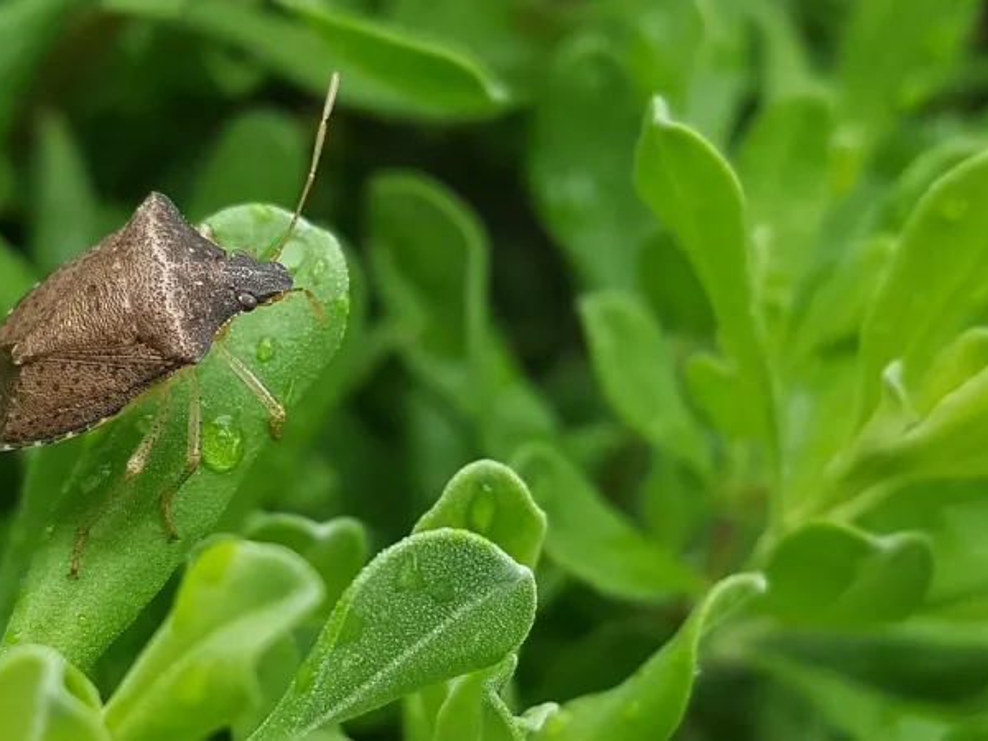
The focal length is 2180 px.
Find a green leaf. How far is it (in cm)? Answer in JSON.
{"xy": [221, 470], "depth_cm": 6.9}
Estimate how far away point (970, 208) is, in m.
0.070
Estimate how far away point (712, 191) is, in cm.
7.2
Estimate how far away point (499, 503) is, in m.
0.066
